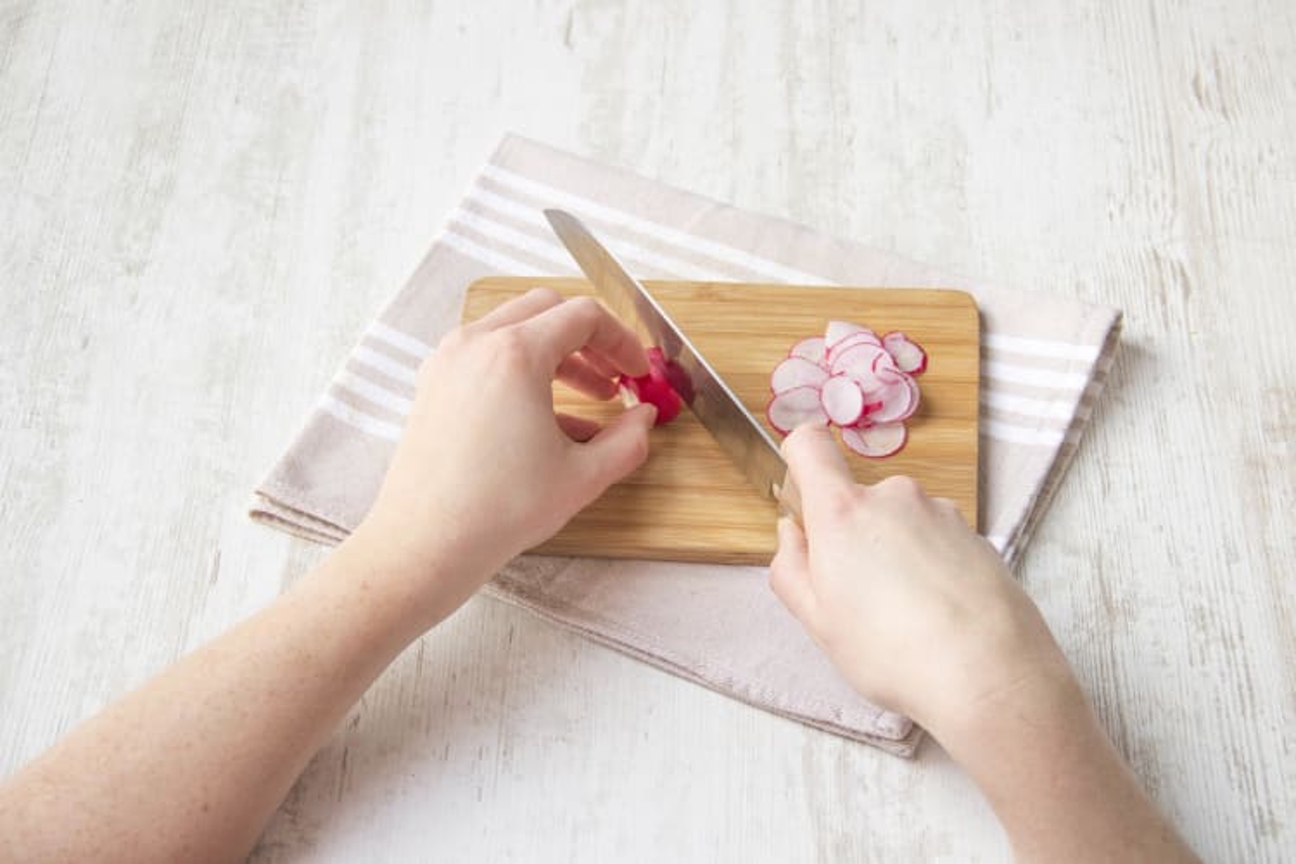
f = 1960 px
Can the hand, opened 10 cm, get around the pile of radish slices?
Yes.
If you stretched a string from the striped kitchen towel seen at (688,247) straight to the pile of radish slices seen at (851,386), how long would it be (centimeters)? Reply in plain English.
13.1 cm
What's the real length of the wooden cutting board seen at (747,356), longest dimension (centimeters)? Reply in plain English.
It comes to about 21.8 cm.
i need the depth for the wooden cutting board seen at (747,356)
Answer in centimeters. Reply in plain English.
It's about 90.6 cm away.
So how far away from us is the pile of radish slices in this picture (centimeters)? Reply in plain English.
87.5 cm, roughly.
